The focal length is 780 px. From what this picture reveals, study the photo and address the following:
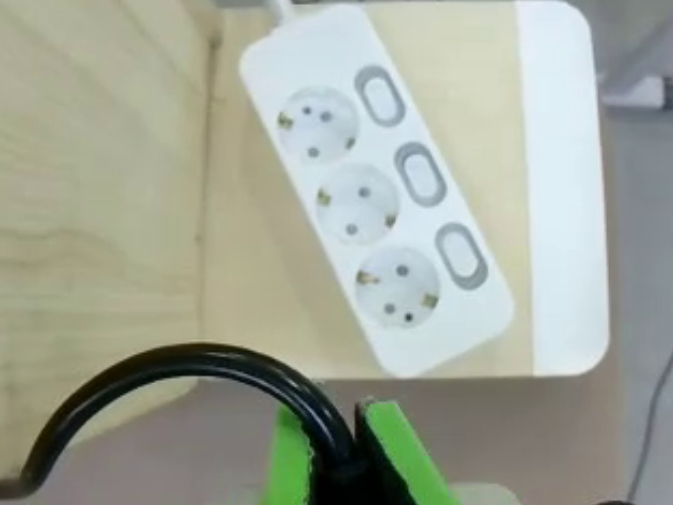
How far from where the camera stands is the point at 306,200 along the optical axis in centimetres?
35.0

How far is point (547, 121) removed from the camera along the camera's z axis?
1.262 ft

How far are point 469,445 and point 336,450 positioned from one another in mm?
315

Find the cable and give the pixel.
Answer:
(170,359)

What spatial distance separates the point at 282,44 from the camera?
0.357m

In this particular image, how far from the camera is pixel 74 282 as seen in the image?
0.221 metres

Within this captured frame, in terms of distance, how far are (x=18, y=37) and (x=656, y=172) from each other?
130.7 cm

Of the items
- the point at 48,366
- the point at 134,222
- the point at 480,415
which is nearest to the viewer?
the point at 48,366

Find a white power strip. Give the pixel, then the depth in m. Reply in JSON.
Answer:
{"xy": [375, 215], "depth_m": 0.349}

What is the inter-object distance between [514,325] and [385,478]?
0.857 ft

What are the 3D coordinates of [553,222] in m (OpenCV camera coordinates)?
(0.109, -0.015, 0.380)

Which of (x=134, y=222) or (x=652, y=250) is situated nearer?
(x=134, y=222)

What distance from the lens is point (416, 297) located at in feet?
1.133

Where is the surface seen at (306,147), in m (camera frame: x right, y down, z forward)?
(-0.014, -0.048, 0.352)

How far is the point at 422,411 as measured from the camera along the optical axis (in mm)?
433

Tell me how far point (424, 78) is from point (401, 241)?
9.6 centimetres

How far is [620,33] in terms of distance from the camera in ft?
4.272

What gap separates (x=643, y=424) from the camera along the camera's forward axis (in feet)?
4.189

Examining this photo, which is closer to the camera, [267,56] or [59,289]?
[59,289]
